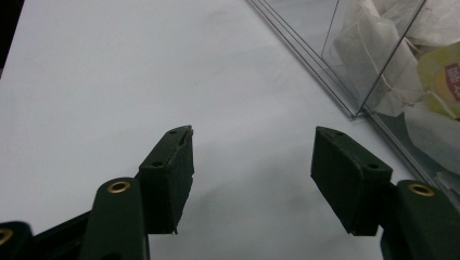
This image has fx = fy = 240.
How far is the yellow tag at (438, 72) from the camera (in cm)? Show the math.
True span: about 2.5 cm
Edge pixels: (438, 49), (438, 112)
Span in pixels = 112 - 49 = 63 px
Distance from the camera = focal length * true span / span in pixels = 240 * 2.5 / 63 = 9.5 cm
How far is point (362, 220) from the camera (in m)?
0.069
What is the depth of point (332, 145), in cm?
8.2
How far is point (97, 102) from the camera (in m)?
0.162
